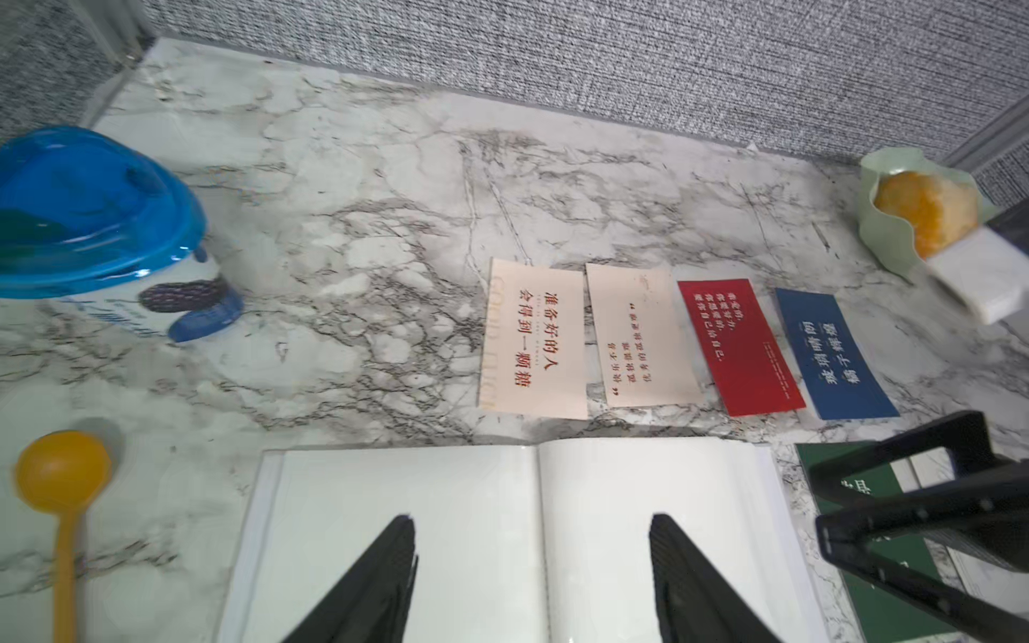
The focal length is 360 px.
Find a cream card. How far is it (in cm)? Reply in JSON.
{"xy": [534, 346], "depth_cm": 31.5}
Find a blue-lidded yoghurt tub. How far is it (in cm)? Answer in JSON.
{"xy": [102, 222], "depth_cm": 18.3}
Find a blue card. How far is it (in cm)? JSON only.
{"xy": [848, 396], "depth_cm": 35.9}
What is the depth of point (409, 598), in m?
0.09
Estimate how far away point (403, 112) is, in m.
0.41
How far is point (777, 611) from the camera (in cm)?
25.9
